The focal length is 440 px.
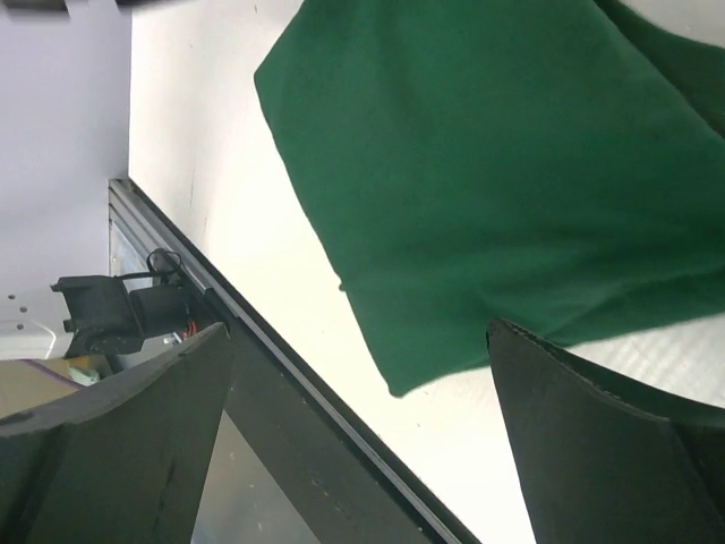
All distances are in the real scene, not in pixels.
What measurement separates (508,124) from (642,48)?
0.206ft

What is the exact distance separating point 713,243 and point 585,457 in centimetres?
14.4

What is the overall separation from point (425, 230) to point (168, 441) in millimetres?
197

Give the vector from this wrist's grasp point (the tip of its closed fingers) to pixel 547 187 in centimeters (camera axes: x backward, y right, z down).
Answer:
(-6.4, 9.3, -6.2)

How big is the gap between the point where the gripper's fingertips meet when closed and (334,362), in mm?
245

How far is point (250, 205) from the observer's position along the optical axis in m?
0.44

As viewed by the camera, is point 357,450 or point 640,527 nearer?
point 640,527

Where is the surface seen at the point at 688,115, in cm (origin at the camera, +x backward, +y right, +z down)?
(-17.2, 13.0, -6.4)

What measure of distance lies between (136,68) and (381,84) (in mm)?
450

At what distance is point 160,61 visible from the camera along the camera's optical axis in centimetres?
51.9

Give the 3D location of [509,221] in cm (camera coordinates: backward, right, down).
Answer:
(-22.9, 7.8, -2.9)

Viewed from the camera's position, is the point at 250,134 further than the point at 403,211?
Yes

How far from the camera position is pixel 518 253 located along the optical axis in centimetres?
22.8

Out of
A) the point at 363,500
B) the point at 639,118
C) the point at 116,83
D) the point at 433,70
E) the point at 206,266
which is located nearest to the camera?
the point at 639,118

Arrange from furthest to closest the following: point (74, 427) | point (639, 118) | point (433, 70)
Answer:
point (433, 70), point (639, 118), point (74, 427)

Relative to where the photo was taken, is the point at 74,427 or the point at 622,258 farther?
the point at 622,258

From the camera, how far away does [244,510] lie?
553 millimetres

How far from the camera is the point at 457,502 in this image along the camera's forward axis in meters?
0.32

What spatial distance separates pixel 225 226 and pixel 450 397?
0.30 metres

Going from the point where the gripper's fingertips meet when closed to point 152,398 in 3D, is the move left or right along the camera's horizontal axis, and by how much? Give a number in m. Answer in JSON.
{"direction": "left", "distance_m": 0.043}

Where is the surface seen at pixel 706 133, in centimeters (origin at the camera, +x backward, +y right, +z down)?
(-16.9, 13.4, -5.6)

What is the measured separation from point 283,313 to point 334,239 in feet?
0.44

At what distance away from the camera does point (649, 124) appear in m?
0.18

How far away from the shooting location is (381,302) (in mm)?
300

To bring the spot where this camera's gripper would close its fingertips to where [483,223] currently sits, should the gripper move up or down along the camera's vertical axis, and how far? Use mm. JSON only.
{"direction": "up", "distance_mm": 47}

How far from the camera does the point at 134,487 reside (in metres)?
0.09

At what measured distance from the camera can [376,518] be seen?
14.74 inches
